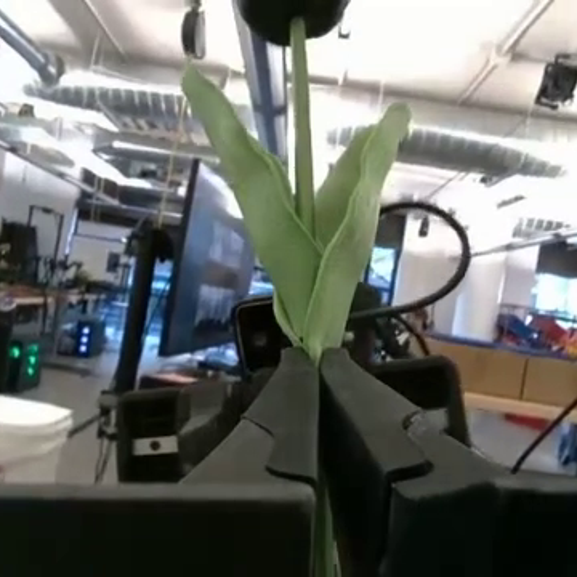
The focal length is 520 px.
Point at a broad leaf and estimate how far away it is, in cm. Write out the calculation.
Position in the image: (250, 167)
Opposite edges: (239, 205), (289, 184)
Size in the image = √((289 − 239)² + (205 − 184)²) = 54 px
True size ≈ 1.3 cm
Depth = focal length × true size ÷ size in the image = 520 × 1.3 ÷ 54 = 12.5 cm
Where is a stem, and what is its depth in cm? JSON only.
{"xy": [300, 66], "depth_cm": 13.5}
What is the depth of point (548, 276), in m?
4.932
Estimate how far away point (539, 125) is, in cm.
408.8
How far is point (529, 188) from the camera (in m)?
4.775
